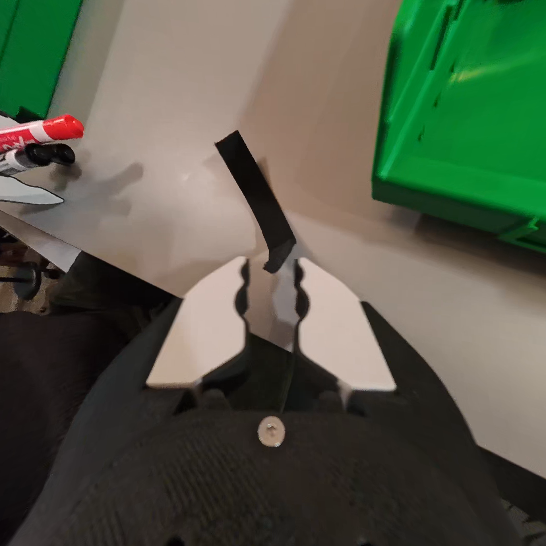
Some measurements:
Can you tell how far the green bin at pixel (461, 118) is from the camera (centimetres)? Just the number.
14.1
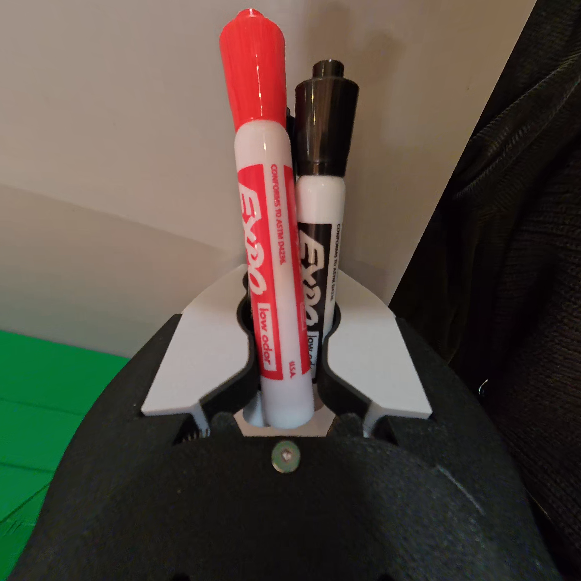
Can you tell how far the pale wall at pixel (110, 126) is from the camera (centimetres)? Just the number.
12.1
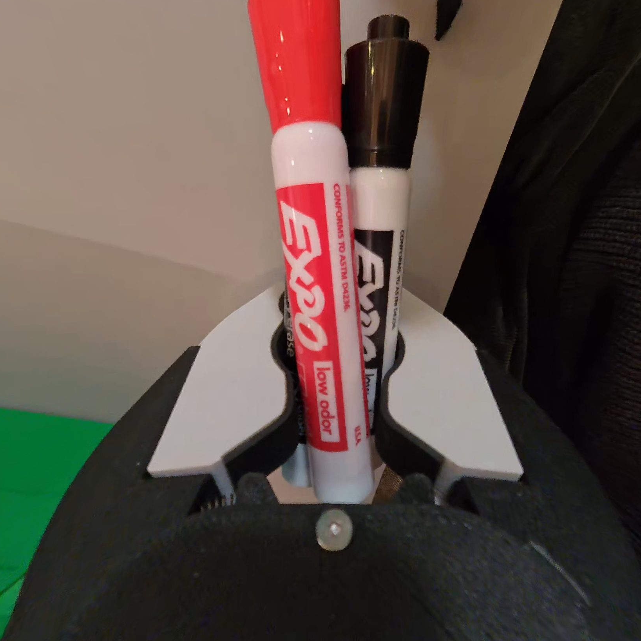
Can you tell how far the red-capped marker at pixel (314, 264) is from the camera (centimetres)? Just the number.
7.0
